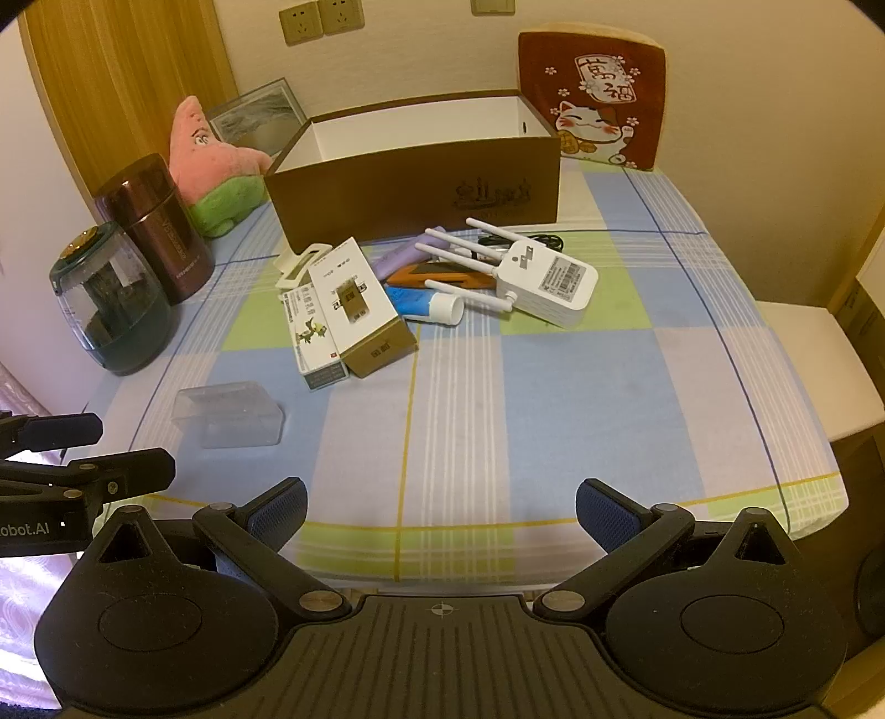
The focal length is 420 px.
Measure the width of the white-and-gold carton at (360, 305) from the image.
About 57mm.

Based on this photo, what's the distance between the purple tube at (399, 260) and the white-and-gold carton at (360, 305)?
roughly 115mm

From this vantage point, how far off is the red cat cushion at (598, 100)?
I'd estimate 497mm.

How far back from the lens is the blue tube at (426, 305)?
Approximately 365mm.

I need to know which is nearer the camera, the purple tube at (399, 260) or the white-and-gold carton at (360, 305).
The white-and-gold carton is in front.

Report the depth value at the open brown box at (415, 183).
Around 430mm.

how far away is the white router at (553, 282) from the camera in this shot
344mm from the camera.

